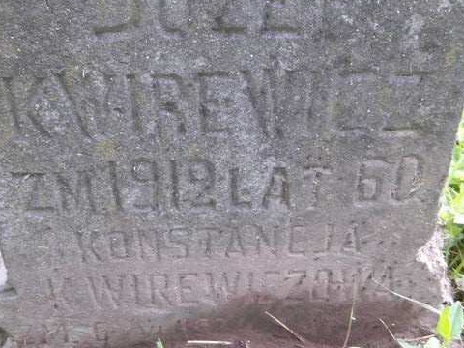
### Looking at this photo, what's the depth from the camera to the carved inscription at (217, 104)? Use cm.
The depth is 85.9 cm.

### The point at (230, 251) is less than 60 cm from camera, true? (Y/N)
N

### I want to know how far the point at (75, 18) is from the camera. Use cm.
80.5 cm from the camera.

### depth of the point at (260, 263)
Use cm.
96.4 cm.

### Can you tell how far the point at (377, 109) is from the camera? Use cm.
The depth is 87.2 cm.

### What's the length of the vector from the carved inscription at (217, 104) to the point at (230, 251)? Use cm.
Best guess: 17.9 cm.

